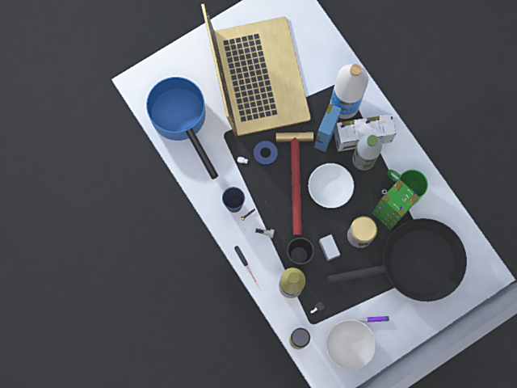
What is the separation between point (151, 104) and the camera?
2.70 m

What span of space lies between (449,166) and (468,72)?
38.1 centimetres

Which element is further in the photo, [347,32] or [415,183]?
[347,32]

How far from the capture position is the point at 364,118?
8.607 ft

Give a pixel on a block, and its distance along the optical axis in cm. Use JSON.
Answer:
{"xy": [329, 247], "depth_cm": 259.8}

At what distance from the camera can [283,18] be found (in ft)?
9.11

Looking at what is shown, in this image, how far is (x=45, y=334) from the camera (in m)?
3.24

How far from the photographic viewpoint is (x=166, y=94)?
273.1 centimetres

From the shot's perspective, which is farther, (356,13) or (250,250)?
(356,13)

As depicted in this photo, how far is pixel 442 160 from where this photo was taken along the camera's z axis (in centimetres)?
338.3

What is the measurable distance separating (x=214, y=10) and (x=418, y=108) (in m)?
0.87

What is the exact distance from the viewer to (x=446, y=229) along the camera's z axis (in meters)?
2.62

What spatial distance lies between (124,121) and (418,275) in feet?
4.42

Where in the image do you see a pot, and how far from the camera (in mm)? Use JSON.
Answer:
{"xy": [179, 113], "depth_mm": 2719}

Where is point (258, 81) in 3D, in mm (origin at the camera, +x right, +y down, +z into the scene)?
(-1, -339, 2732)

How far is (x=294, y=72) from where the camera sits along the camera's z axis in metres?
2.74

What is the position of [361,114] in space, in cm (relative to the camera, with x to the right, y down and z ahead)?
(30.9, -23.9, 272.5)

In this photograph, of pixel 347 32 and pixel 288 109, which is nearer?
pixel 288 109
